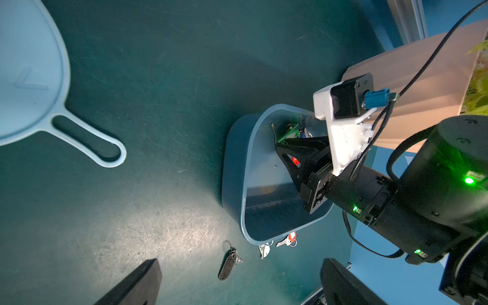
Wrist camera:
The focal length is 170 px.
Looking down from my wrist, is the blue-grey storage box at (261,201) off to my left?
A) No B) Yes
A
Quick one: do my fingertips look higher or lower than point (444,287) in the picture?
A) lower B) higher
B
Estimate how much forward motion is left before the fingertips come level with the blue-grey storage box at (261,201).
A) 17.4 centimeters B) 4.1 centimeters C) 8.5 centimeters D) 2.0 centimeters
A
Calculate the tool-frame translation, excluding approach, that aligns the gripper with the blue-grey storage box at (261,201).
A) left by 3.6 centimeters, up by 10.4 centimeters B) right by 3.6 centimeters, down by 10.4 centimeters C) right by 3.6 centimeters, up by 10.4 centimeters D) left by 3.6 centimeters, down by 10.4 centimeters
B
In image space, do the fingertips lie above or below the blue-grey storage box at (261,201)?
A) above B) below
B
